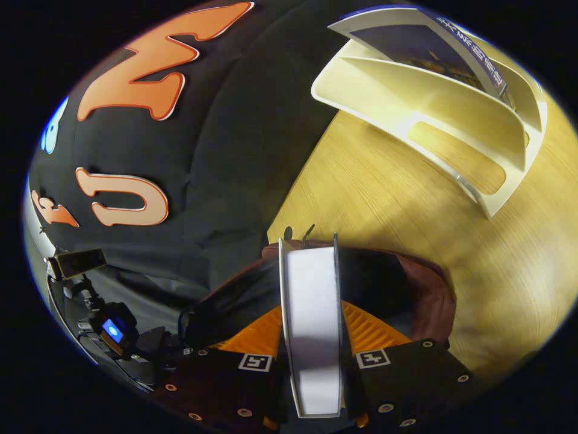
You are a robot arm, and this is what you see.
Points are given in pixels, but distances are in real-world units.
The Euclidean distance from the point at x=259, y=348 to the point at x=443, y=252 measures 26 centimetres.
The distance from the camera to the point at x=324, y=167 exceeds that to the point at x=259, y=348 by 40 centimetres.
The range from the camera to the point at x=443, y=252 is 20 centimetres.
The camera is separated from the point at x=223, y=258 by 75 centimetres.
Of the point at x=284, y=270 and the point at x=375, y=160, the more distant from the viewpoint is the point at x=375, y=160.
